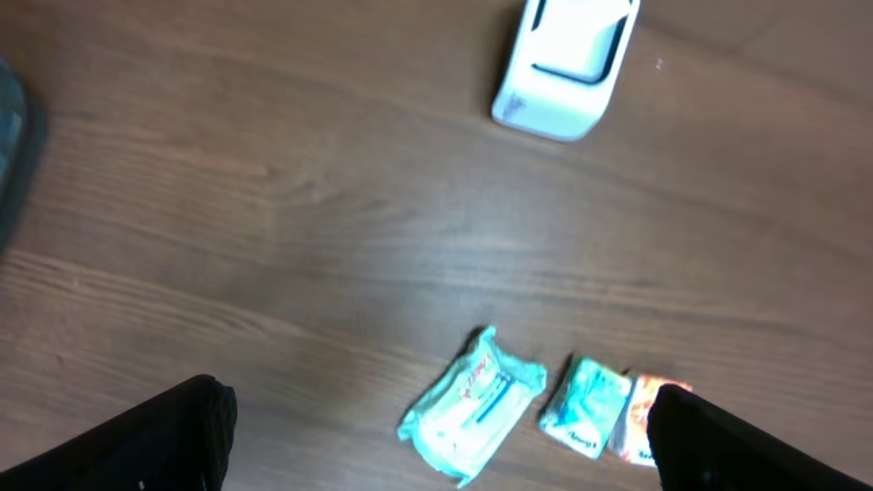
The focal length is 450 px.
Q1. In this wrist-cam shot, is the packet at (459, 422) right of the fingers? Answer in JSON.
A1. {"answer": true}

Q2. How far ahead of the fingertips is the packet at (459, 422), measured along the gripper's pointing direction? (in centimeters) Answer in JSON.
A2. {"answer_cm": 19.4}

